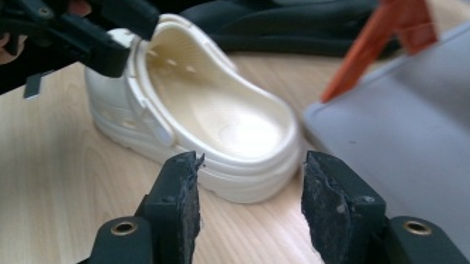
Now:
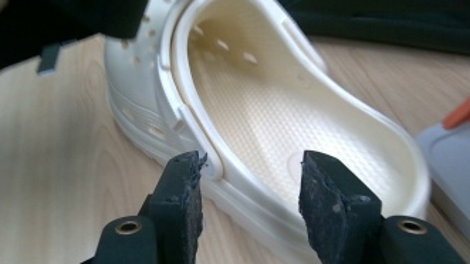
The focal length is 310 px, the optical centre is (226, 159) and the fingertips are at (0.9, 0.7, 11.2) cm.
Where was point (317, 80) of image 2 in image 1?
[232, 79]
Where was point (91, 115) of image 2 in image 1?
[75, 124]
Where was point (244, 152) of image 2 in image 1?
[192, 128]
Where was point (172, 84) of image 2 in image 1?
[137, 86]
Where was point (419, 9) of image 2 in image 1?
[302, 28]
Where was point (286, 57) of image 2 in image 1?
[210, 66]
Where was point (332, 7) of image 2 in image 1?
[246, 30]
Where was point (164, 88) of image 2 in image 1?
[132, 88]
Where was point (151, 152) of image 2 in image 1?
[126, 142]
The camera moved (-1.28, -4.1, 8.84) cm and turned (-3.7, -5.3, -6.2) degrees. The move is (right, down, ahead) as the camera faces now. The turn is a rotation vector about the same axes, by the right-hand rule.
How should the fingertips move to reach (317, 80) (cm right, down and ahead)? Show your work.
Match in image 1: (232, 79)
Lens distortion: small
Without the rotation = (232, 79) rotated by (3.7, 5.3, 6.2) degrees = (271, 59)
Parallax in x = 271 − 317 = -46 px
Pixels from centre = 271 − 226 = 45 px
Depth = (focal length × move right − pixels from centre × move ahead) ÷ parallax = (310 × (-1.28) − 45 × 8.84) ÷ (-46) = (-396.8 − 397.8) ÷ (-46) = -794.6 ÷ (-46) = 17.3 cm
Right of the camera = (x − centre x) × depth ÷ focal length = (317 − 226) × 17.3 ÷ 310 = 5.1 cm
Down from the camera = (y − centre y) × depth ÷ focal length = (80 − 159) × 17.3 ÷ 310 = -4.4 cm
From the fingertips = (right, down, depth) − fingertips = (5.1, -4.4, 17.3) − (0.9, 0.7, 11.2) = (4.2, -5.1, 6.1) cm
If I closed now, would that point be between the fingertips? no
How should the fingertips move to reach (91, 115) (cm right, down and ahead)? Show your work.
Match in image 1: (75, 124)
Lens distortion: small
Without the rotation = (75, 124) rotated by (3.7, 5.3, 6.2) degrees = (113, 91)
Parallax in y = 91 − 115 = -24 px
Pixels from centre = 91 − 159 = -68 px
Depth = (focal length × move down − pixels from centre × move ahead) ÷ parallax = (310 × (-4.1) − (-68) × 8.84) ÷ (-24) = (-1271 − (-601.12)) ÷ (-24) = -669.88 ÷ (-24) = 27.9 cm
Right of the camera = (x − centre x) × depth ÷ focal length = (91 − 226) × 27.9 ÷ 310 = -12.2 cm
Down from the camera = (y − centre y) × depth ÷ focal length = (115 − 159) × 27.9 ÷ 310 = -4.0 cm
From the fingertips = (right, down, depth) − fingertips = (-12.2, -4.0, 27.9) − (0.9, 0.7, 11.2) = (-13.1, -4.7, 16.7) cm
If I closed now, would that point be between the fingertips? no
